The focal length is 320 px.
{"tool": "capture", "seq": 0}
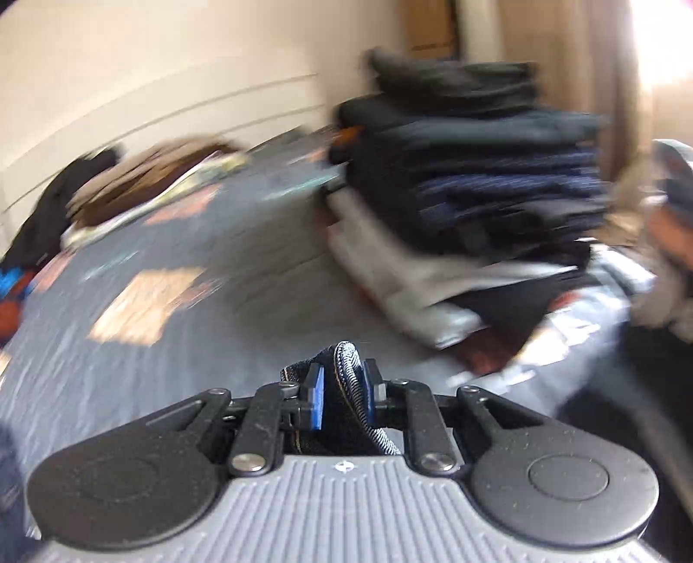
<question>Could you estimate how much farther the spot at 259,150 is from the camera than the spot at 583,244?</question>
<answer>954 mm.</answer>
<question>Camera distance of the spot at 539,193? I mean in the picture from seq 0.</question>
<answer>218 mm.</answer>
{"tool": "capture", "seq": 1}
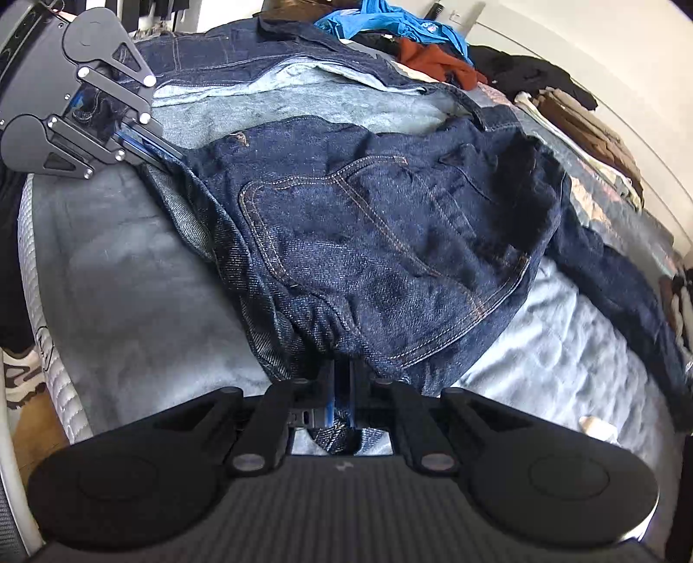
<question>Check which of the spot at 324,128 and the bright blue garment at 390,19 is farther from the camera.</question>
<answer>The bright blue garment at 390,19.</answer>
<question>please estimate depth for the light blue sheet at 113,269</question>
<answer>166 mm.</answer>
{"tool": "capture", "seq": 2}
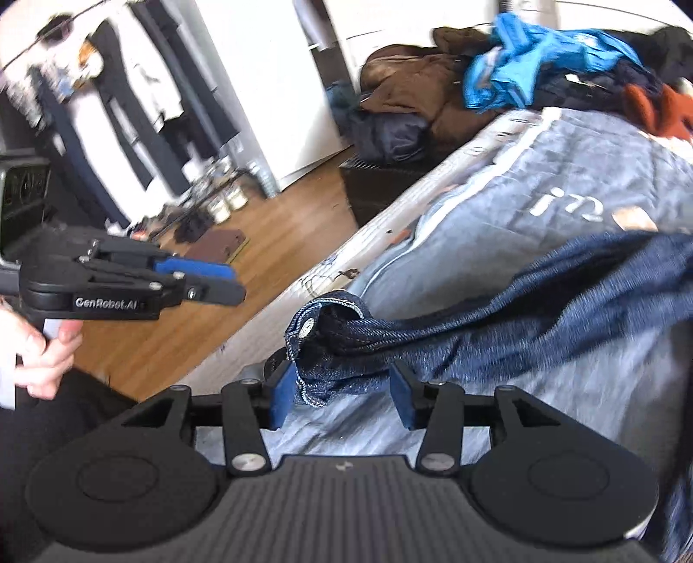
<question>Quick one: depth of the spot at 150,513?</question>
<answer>38 mm.</answer>
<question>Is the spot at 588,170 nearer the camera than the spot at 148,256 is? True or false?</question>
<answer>False.</answer>
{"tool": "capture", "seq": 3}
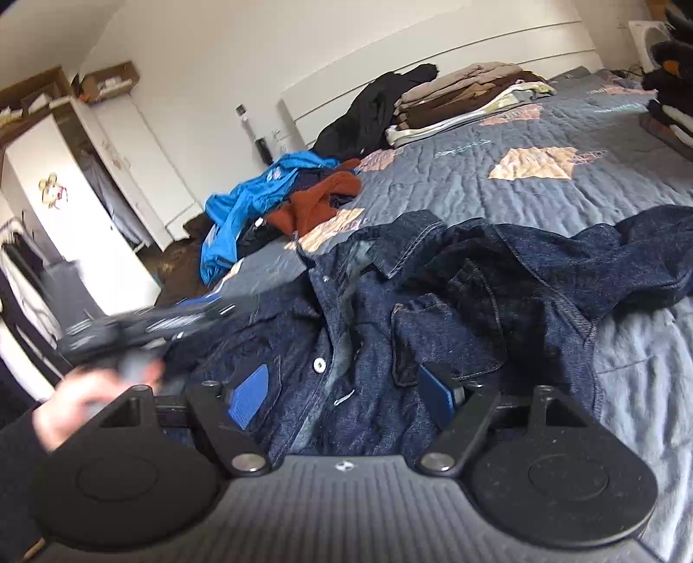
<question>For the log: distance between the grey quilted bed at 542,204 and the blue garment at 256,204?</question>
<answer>786 mm.</answer>
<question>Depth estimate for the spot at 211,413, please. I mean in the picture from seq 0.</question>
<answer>75 mm.</answer>
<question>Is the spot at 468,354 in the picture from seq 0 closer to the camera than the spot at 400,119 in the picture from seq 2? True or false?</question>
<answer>True.</answer>
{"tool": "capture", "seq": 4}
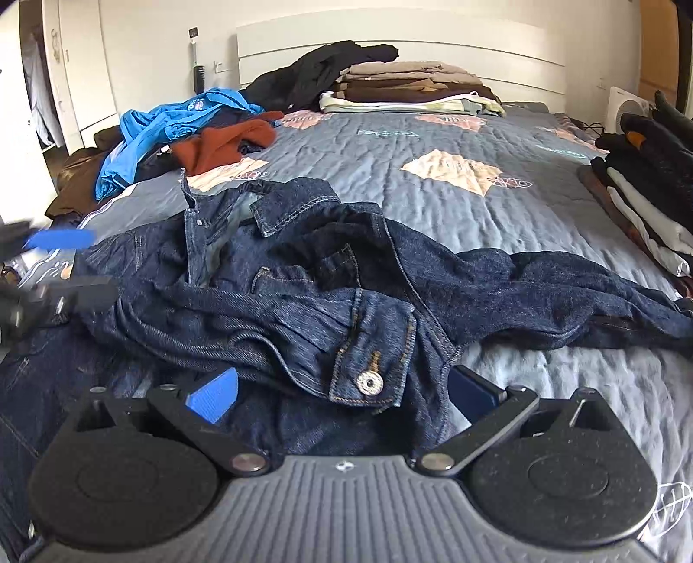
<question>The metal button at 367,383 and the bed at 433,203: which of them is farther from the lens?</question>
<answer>The bed.</answer>
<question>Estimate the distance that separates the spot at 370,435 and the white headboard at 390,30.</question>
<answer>1594 mm.</answer>
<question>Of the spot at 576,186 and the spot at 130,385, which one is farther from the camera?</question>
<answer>The spot at 576,186.</answer>
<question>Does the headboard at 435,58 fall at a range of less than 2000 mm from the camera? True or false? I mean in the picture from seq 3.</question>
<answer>True.</answer>
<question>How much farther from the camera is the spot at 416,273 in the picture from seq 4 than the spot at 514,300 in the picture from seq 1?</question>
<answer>50 mm.</answer>
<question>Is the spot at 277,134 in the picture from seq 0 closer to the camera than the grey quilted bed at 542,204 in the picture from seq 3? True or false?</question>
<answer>False.</answer>
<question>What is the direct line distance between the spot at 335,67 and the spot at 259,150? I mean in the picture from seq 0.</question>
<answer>567 mm.</answer>
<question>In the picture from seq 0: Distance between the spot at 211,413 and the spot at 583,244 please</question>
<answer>324 mm.</answer>
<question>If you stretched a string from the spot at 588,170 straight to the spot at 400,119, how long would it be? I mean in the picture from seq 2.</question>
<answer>552 mm.</answer>
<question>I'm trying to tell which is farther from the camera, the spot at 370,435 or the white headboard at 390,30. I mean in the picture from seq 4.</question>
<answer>The white headboard at 390,30.</answer>
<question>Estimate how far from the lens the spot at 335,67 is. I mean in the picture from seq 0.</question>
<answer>1250 mm.</answer>
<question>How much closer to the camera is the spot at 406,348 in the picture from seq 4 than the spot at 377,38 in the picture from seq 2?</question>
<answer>1314 mm.</answer>
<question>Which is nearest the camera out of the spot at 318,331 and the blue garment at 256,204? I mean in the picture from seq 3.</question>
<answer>The spot at 318,331.</answer>
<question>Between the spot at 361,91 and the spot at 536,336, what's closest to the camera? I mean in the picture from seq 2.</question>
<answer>The spot at 536,336.</answer>
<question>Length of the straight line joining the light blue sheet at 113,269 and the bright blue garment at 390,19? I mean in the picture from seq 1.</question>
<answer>1241 mm.</answer>
